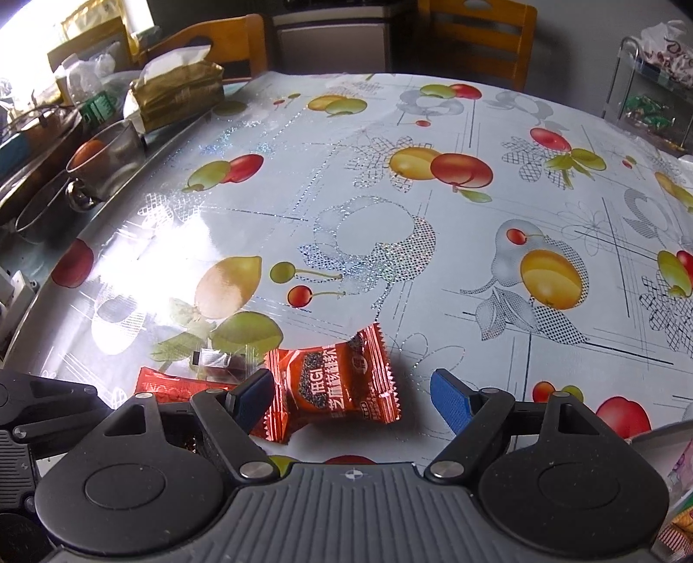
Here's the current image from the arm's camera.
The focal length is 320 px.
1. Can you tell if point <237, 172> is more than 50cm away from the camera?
no
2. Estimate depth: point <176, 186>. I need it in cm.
31cm
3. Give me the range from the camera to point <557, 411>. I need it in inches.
3in
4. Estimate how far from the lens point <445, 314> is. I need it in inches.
8in
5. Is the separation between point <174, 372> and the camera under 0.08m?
no
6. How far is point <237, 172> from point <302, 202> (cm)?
10cm
